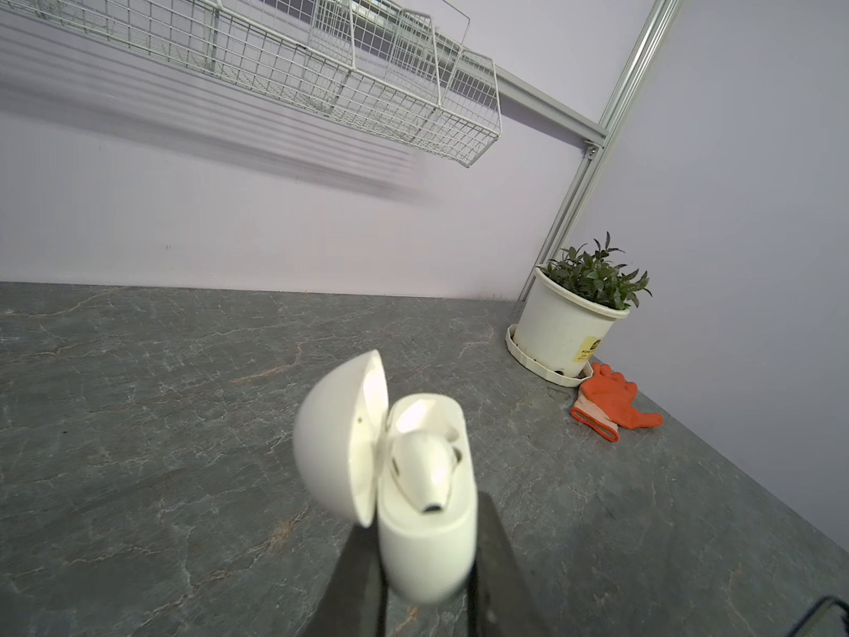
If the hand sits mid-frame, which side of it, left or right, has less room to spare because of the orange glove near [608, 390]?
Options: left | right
right
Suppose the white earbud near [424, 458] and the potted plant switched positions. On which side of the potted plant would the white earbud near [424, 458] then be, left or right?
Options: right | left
right
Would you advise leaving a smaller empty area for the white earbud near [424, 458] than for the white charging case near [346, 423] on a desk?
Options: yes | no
yes
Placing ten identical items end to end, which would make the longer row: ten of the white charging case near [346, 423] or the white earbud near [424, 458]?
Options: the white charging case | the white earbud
the white charging case
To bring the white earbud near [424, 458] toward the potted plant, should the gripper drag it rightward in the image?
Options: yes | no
yes
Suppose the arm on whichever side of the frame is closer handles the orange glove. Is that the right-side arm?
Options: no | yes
yes
